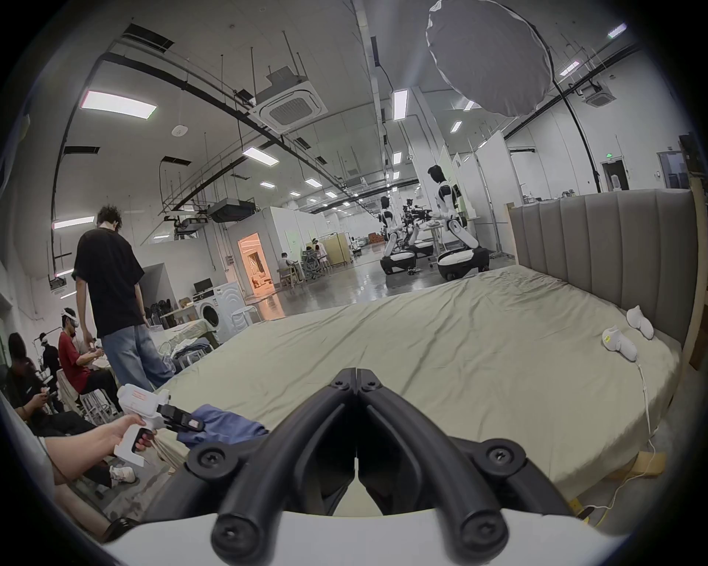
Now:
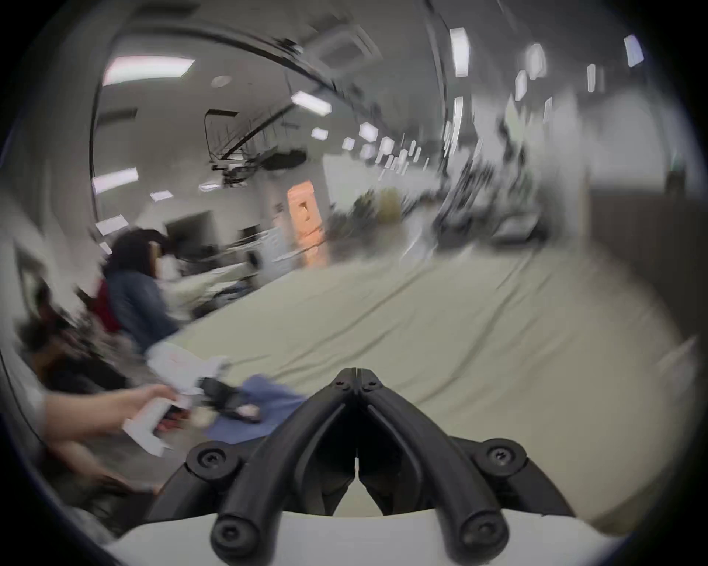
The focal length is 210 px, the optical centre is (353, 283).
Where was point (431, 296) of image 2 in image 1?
[378, 335]
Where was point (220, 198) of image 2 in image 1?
[172, 251]
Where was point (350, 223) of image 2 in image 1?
[301, 271]
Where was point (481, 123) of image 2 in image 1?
[419, 166]
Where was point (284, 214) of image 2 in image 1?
[235, 266]
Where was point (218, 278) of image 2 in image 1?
[181, 335]
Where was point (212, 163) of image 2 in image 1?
[165, 213]
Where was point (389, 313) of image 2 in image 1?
[341, 355]
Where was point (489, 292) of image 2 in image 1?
[429, 323]
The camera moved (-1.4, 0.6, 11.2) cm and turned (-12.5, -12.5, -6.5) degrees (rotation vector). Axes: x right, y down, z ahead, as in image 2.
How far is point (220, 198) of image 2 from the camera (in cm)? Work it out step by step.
Same point in image 1: (172, 251)
Lens distortion: too large to triangulate
Estimated depth ≈ 636.7 cm
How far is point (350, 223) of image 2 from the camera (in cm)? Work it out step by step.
Same point in image 1: (301, 271)
Lens distortion: small
Without the rotation = (301, 271) rotated by (12.5, 12.5, 6.5) degrees = (351, 221)
Disparity in y = 221 − 223 = -2 px, too small to triangulate
Estimated depth ≈ 752.7 cm
